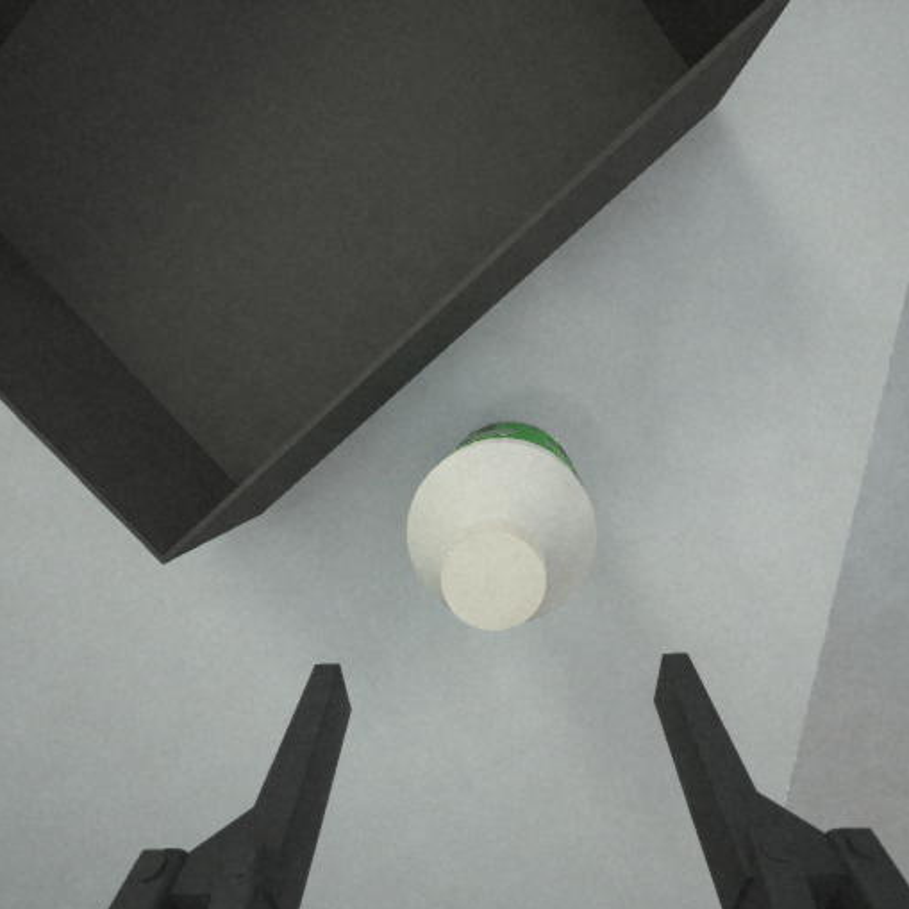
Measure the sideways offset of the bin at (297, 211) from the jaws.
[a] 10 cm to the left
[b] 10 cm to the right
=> [a] 10 cm to the left
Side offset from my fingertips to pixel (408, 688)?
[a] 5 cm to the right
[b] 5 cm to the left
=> [b] 5 cm to the left
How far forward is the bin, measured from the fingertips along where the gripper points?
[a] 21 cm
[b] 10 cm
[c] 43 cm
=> [a] 21 cm
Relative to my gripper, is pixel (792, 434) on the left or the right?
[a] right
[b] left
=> [a] right
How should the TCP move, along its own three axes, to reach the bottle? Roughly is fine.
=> 0 cm to the left, 2 cm up and 3 cm forward
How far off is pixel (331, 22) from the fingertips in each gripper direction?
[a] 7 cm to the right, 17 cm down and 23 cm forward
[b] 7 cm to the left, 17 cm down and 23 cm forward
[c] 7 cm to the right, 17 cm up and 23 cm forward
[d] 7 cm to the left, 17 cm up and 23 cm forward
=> [d] 7 cm to the left, 17 cm up and 23 cm forward
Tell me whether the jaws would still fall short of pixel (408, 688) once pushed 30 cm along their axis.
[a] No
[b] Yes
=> [a] No
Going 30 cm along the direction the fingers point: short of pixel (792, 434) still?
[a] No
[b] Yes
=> [a] No
